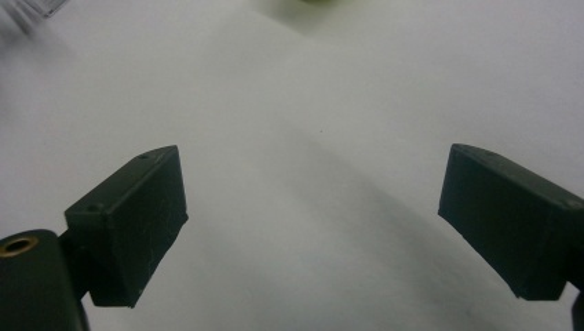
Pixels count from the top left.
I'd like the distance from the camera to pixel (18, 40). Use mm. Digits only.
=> 296
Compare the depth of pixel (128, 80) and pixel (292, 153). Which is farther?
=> pixel (128, 80)
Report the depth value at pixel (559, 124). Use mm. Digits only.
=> 130
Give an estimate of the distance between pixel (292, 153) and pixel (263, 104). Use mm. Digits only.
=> 40
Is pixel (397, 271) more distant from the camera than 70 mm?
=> Yes.
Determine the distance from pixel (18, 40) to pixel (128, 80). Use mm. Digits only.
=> 176
